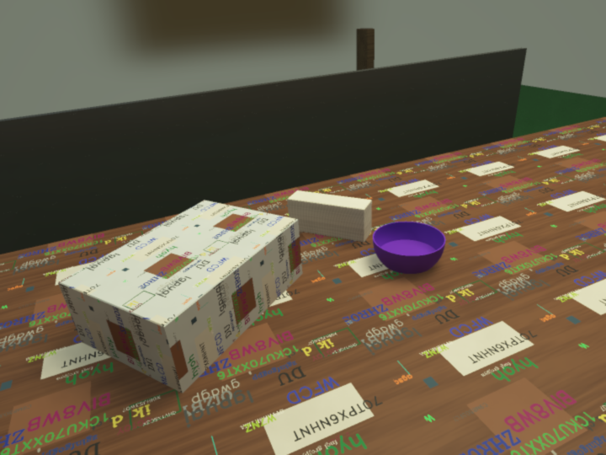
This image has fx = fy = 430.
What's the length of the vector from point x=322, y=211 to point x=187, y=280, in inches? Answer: Roughly 9.0 inches
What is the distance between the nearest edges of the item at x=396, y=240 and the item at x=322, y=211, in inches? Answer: Roughly 0.9 inches
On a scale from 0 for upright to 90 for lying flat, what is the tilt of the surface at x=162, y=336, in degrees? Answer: Roughly 0 deg
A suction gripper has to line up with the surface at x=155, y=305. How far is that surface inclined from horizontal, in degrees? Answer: Roughly 0 deg
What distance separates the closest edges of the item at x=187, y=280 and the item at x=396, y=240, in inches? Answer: Roughly 3.3 inches
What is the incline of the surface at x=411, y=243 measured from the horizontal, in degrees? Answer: Roughly 2 deg
